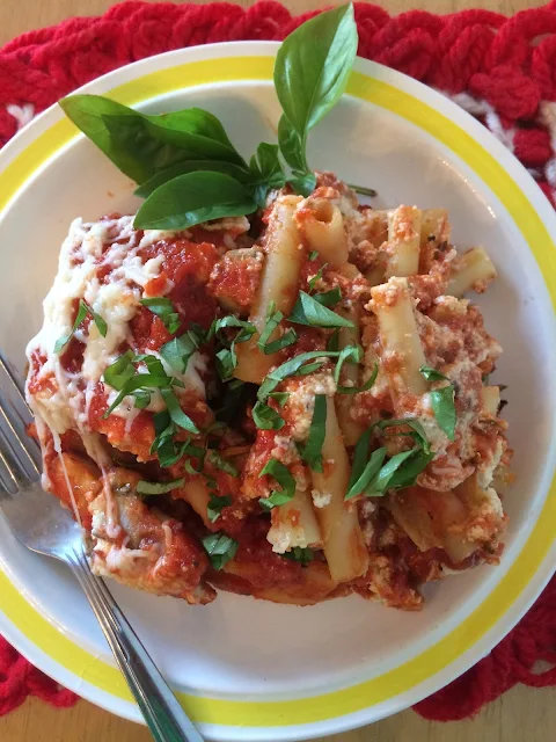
Of the tube pasta at [273, 286] and pixel [320, 145], the more remote from the camera is pixel [320, 145].
The camera sees the chopped basil at [393, 467] at a depth of 12.1 inches.
The camera is separated from the basil leaf at [148, 135] by 13.7 inches.
Of pixel [257, 23] and the herb garnish at [441, 401], the one in front from the camera's view is the herb garnish at [441, 401].
Pixel [49, 397] lies at roughly 12.9 inches from the camera.
